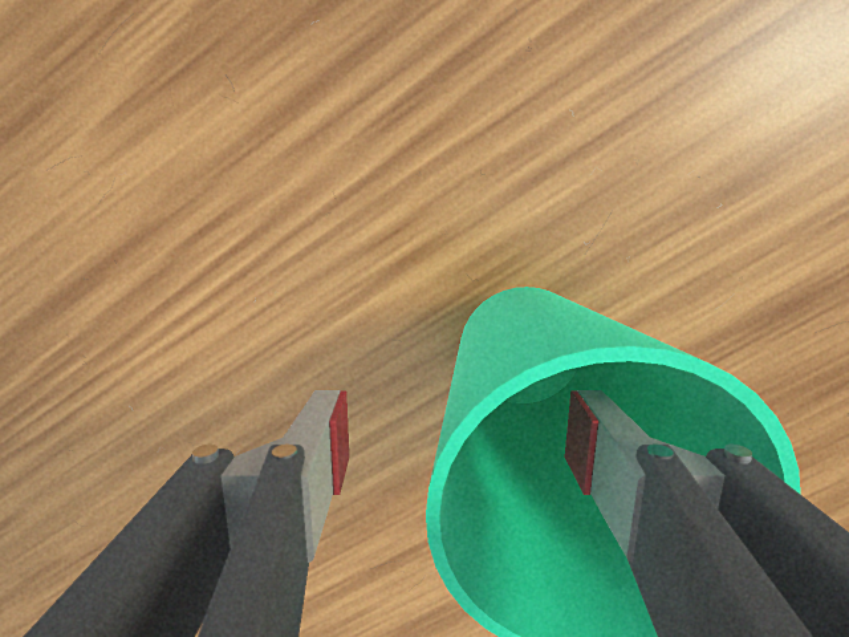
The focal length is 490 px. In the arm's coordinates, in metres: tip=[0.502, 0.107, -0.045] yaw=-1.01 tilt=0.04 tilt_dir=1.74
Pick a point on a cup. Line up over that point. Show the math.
Cup: at (522, 479)
Spot straight below the gripper: (457, 411)
Error right in the picture ≈ 0.024 m
Error up in the picture ≈ -0.037 m
Picture right, in the arm's axes = (cos(yaw), sin(yaw)) = (cos(-1.01), sin(-1.01)) = (0.532, -0.847)
Picture up, in the arm's axes = (-sin(yaw), cos(yaw)) = (0.847, 0.532)
Move = error right · picture right + error up · picture up = 0.024 · (0.532, -0.847) + (-0.037) · (0.847, 0.532) = (-0.019, -0.040) m
Goal = tip + move = (0.502, 0.107) + (-0.019, -0.040) = (0.483, 0.067) m
Length of the move = √((-0.019)² + (-0.040)²) = 0.044 m
Already lined up (within 0.02 m)? 0.044 ≥ 0.02, so no
